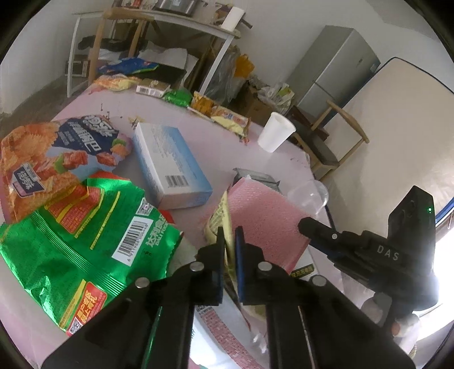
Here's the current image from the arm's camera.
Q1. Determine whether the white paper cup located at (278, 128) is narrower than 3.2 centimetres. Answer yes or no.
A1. no

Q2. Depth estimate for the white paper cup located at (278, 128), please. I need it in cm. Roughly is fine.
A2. 36

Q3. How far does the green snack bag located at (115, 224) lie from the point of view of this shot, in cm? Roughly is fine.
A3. 12

